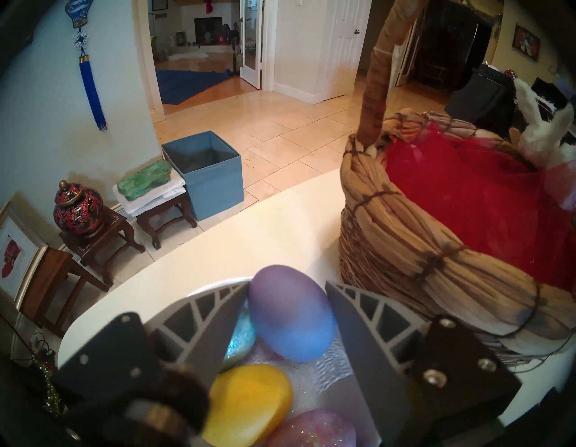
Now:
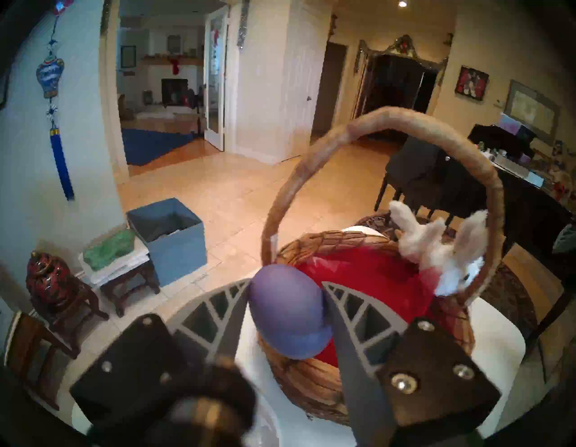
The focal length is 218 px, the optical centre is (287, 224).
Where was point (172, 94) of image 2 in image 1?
[206, 33]
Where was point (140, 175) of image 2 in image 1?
[176, 113]
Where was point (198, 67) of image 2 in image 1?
[233, 3]
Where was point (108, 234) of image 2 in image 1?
[144, 167]
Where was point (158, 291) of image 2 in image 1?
[194, 225]
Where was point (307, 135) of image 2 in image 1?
[353, 74]
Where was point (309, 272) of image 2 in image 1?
[408, 162]
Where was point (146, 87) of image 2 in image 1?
[179, 28]
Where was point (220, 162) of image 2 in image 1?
[257, 101]
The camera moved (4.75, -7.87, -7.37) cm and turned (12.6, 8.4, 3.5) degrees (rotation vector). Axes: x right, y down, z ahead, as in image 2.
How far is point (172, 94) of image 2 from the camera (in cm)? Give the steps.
Match in image 1: (206, 33)
Lens distortion: too large to triangulate
Estimated depth ≈ 454.3 cm
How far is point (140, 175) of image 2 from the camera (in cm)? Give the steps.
Match in image 1: (176, 113)
Lens distortion: too large to triangulate
Estimated depth ≈ 238.3 cm
